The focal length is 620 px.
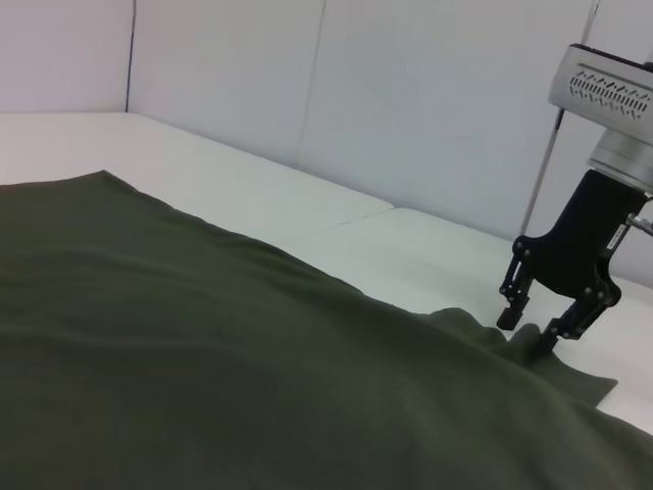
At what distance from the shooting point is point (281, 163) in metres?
1.027

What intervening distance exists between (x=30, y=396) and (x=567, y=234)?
388 mm

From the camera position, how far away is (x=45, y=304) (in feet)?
1.498

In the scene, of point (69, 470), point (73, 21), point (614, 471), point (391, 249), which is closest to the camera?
point (69, 470)

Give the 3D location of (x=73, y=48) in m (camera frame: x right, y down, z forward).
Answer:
(-0.397, -0.324, 1.015)

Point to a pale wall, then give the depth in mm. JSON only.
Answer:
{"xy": [408, 102], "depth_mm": 898}

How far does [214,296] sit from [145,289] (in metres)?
0.056

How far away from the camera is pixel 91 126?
3.295 ft

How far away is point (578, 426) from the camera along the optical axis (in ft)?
1.376

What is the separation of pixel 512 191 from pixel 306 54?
1.239 feet

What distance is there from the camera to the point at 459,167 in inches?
34.61

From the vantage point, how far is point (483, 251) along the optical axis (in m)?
0.782

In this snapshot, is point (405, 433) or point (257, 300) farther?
point (257, 300)

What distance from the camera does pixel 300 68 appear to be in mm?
975

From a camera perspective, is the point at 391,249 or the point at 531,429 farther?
the point at 391,249

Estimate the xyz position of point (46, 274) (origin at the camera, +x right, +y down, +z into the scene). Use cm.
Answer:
(-21.8, 2.0, 50.1)

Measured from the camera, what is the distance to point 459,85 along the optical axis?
85.6cm

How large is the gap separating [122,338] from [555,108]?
62.2 centimetres

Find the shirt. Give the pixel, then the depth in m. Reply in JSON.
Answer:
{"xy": [205, 357], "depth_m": 0.429}
